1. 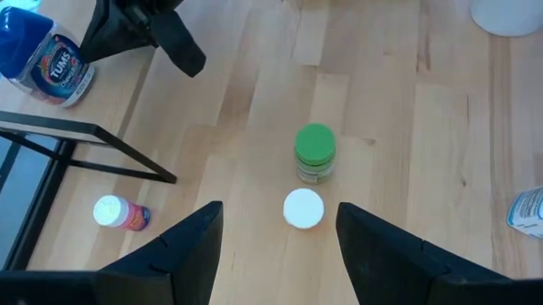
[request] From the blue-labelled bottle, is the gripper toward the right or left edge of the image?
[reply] right
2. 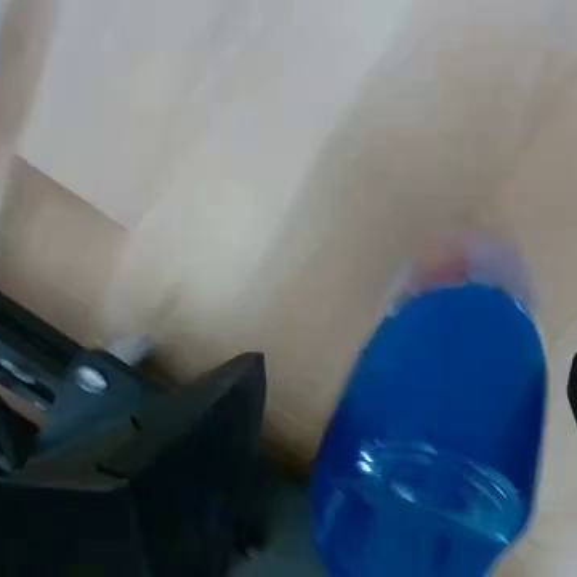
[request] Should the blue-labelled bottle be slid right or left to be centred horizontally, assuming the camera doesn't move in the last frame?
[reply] left
